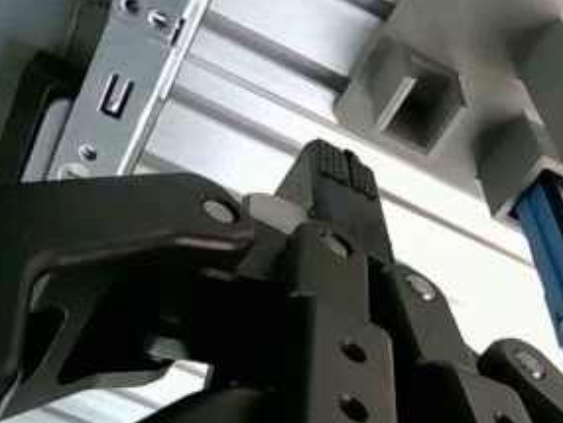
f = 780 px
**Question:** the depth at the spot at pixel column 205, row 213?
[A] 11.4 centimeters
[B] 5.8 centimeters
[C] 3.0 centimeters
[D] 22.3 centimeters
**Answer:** A

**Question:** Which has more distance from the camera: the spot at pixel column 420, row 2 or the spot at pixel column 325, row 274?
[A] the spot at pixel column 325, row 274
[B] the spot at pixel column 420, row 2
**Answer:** B

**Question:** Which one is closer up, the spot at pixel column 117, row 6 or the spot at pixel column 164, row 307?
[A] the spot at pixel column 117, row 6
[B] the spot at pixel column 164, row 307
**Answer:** B

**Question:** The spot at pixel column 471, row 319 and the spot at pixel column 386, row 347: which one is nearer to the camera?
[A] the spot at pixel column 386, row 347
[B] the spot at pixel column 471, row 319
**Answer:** A

